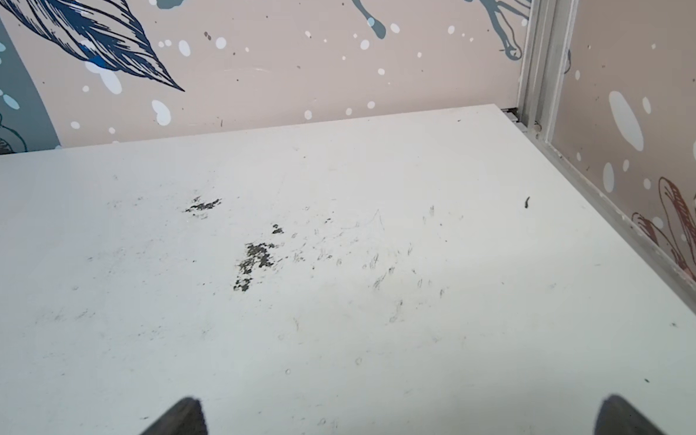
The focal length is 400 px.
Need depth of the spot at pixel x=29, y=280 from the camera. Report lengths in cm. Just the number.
32.1

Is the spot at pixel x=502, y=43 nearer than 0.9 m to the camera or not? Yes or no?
Yes.

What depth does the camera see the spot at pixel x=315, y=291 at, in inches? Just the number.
11.0

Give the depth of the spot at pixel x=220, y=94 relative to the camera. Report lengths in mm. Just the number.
477

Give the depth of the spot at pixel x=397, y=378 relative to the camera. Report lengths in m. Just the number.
0.222

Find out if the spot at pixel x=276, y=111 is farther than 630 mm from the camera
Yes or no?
No.

